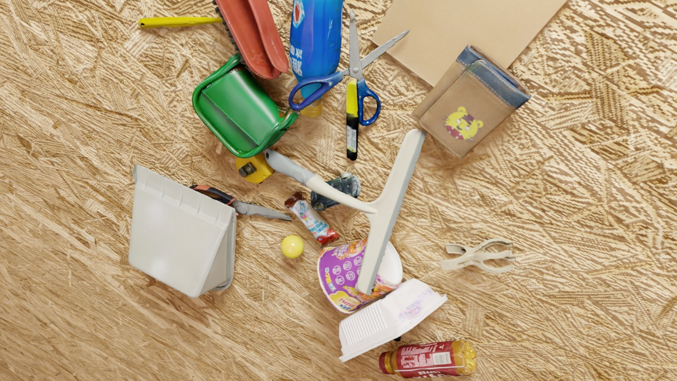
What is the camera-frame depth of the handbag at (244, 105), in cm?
69.6
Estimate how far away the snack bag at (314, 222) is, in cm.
79.2
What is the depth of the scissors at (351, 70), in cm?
59.0
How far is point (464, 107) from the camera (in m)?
0.55
